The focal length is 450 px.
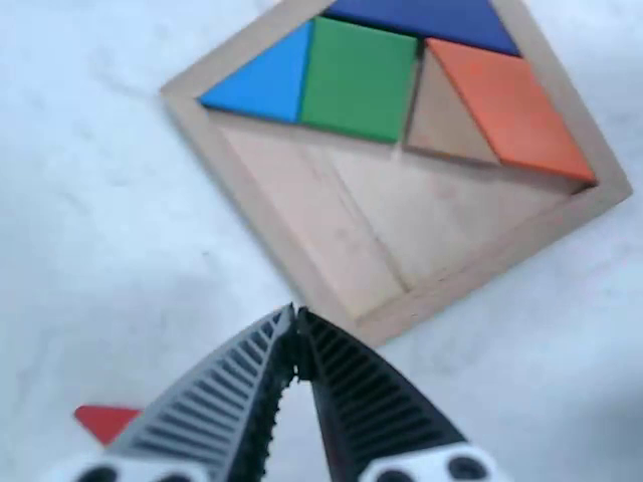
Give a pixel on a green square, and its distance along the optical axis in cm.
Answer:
[357, 79], 15.5 cm

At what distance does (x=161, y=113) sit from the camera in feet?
0.55

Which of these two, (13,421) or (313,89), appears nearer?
(313,89)

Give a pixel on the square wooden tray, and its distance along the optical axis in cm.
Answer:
[252,206], 16.4 cm

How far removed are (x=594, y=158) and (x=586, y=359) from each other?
0.08 meters

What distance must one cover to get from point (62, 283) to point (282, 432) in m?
0.11

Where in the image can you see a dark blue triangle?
(422, 15)

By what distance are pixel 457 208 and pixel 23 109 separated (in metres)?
0.17

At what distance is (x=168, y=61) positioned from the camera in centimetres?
16.6

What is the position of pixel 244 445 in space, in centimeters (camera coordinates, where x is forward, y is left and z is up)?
(8.2, 1.4, -3.7)

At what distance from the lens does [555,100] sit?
158mm

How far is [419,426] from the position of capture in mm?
84

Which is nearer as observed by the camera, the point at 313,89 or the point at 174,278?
the point at 313,89

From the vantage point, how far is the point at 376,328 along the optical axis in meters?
0.17

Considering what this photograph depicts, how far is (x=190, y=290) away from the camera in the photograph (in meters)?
0.18

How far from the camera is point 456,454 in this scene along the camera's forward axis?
0.249 ft

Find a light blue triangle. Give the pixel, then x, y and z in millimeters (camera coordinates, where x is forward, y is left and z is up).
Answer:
(263, 84), at (156, 20, 54)

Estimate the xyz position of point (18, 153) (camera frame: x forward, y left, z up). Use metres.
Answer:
(0.171, 0.114, 0.034)

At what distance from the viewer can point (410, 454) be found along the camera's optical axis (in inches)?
3.07

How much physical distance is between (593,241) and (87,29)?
20.4 centimetres

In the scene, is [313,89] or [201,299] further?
[201,299]
